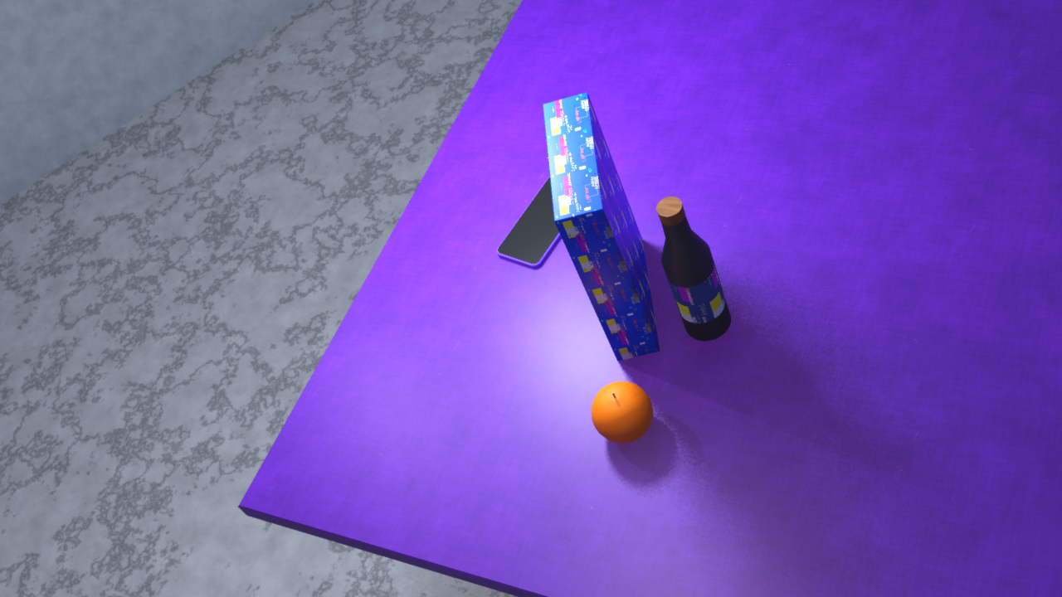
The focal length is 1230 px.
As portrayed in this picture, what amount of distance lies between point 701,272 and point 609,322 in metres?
0.135

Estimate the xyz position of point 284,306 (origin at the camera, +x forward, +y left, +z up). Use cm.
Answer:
(313.4, 62.9, -2.0)

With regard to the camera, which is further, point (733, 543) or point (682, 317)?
point (682, 317)

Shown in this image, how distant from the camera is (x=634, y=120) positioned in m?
1.830

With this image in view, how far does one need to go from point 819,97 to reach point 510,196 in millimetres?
466

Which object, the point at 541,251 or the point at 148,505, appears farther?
the point at 148,505

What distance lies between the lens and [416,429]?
1612mm

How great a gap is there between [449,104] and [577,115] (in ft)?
6.564

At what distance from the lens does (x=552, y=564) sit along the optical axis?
1.436 metres

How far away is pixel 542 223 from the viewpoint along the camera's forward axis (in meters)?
1.752

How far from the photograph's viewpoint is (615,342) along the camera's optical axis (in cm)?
154.7

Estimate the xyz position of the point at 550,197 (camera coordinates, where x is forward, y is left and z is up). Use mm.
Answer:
(1777, -28, 146)

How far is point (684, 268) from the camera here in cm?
144.5

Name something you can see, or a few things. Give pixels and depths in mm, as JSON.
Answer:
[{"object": "bottle", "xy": [692, 274], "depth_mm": 1450}]

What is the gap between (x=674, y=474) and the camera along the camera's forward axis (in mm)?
1456

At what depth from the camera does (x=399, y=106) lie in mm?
3468

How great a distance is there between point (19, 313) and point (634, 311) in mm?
2490

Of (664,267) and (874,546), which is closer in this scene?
(874,546)
